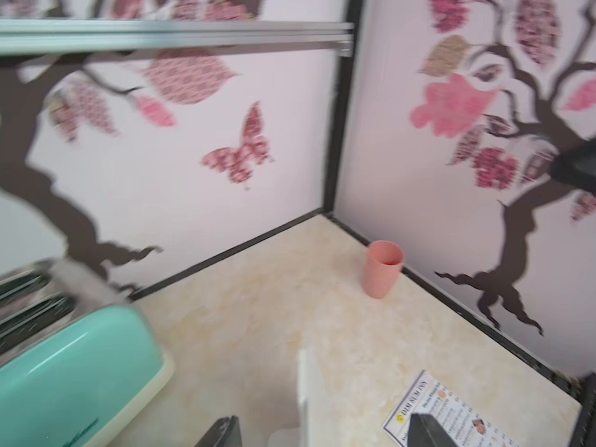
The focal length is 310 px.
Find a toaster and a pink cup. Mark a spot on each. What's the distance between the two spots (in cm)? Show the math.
Toaster: pixel (22, 372), depth ≈ 30.9 cm
Pink cup: pixel (386, 256), depth ≈ 67.0 cm
Gap across the image ≈ 46.1 cm
Depth gap = 67.0 - 30.9 = 36.1 cm
Distance = sqrt(gap across the image^2 + depth gap^2) = sqrt(46.1^2 + 36.1^2) = 58.6 cm
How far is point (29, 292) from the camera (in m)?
0.367
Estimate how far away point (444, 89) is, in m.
0.599
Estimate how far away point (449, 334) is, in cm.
63.9
